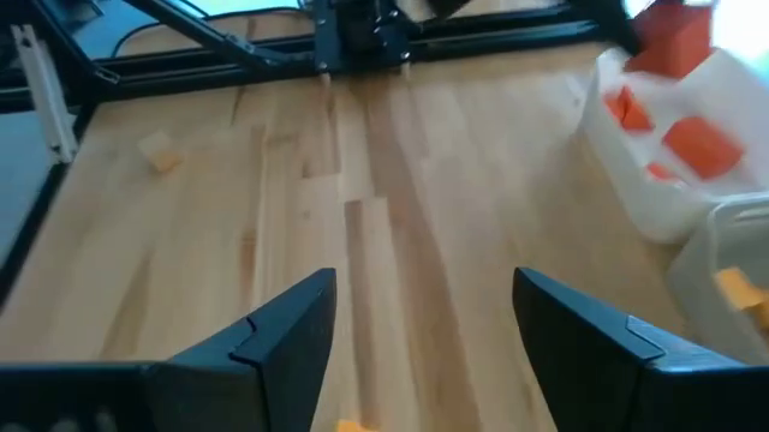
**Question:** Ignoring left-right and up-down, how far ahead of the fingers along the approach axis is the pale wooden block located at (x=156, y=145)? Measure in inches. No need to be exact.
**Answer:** 13 in from the fingertips.

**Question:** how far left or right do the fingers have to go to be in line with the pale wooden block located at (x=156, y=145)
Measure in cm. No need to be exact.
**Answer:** Just about 27 cm left.

